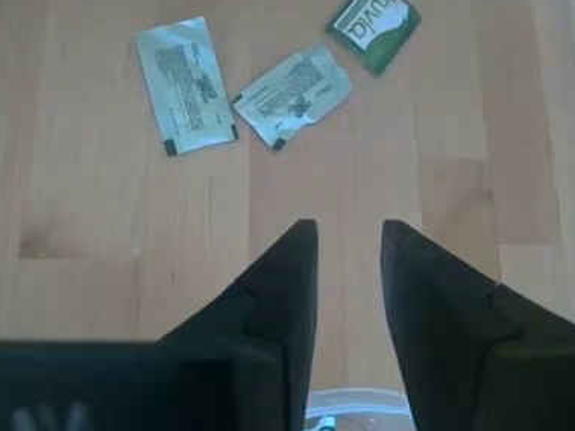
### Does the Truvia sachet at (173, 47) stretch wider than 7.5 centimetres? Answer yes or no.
No

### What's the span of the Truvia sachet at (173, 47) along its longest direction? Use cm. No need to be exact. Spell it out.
Six centimetres

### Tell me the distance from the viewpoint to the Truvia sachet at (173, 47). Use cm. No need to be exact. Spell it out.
Twenty-three centimetres

